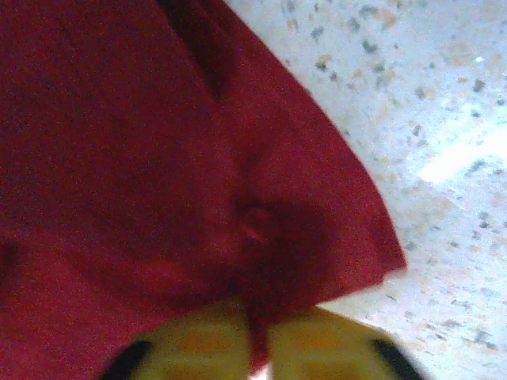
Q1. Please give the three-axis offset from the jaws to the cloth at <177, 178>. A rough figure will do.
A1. Left by 22 mm, then up by 39 mm, then forward by 7 mm.

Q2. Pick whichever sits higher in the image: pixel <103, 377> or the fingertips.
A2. The fingertips.

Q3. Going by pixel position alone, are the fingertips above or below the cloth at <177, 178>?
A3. Below.

